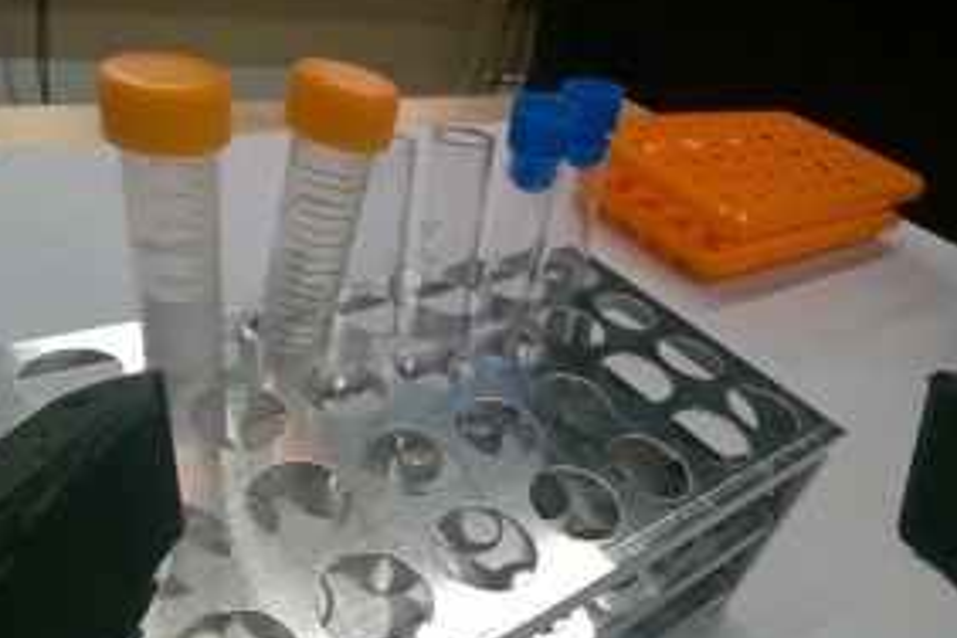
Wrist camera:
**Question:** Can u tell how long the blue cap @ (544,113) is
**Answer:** 2.2 cm.

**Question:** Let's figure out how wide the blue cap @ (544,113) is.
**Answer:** Just about 1.4 cm.

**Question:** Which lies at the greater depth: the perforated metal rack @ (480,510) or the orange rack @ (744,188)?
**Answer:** The orange rack is further away.

